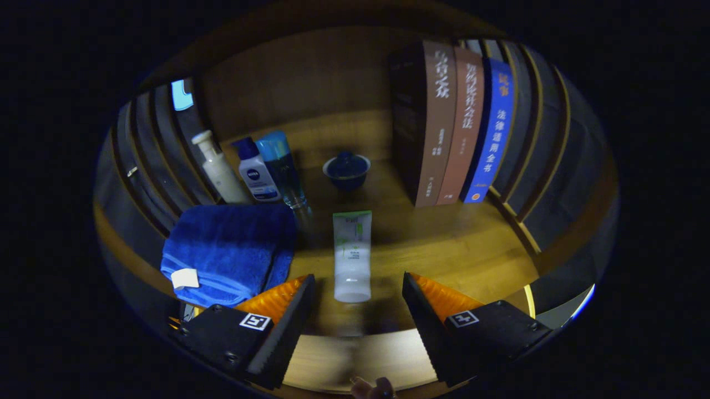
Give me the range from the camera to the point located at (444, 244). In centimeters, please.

approximately 21.8 cm

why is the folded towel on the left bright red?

it's not red, the folded towel on the left is blue.

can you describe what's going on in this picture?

a wide, round fisheye view shows a wooden surface with a few toiletry bottles, a folded towel, a small lidded bowl and some upright books. a pale tube lies in the middle, between two black and orange gripper jaws reaching in from the bottom. the corners of the picture are dark.

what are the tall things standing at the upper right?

they're thick books with chinese writing on their spines.

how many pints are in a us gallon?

8 pints

